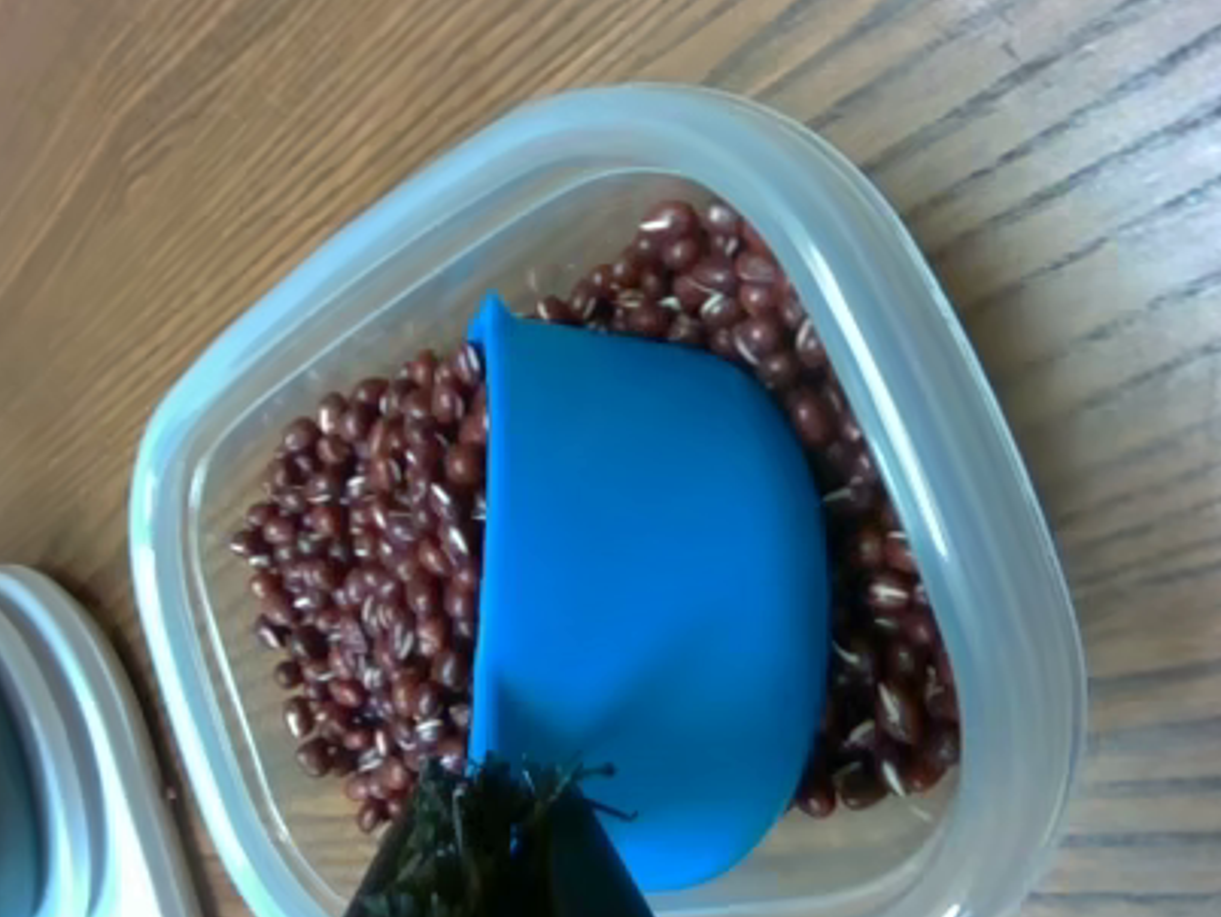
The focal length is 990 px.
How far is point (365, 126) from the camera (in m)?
0.24
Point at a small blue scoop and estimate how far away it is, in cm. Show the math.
Location: (651, 563)
Opposite edges: (649, 344), (649, 888)
Size in pixels = 888 − 344 = 544 px
Real size ≈ 6.9 cm
Distance from the camera = focal length × real size ÷ size in pixels = 990 × 6.9 ÷ 544 = 12.6 cm
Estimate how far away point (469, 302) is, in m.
0.16
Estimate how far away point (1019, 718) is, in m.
0.10
